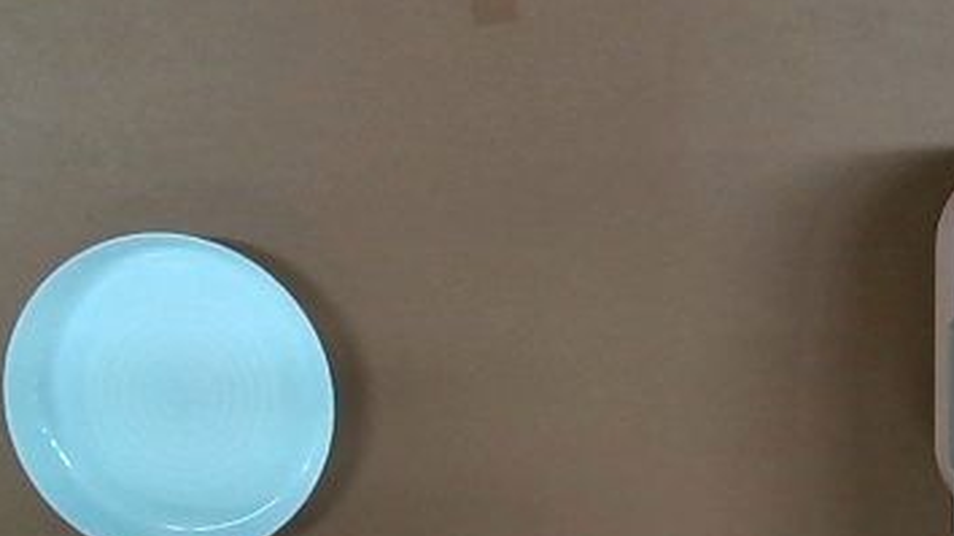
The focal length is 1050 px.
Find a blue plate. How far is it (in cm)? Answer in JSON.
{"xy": [165, 378], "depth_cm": 58.5}
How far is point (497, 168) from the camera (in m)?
0.561
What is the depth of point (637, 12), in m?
0.545
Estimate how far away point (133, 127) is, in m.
0.569
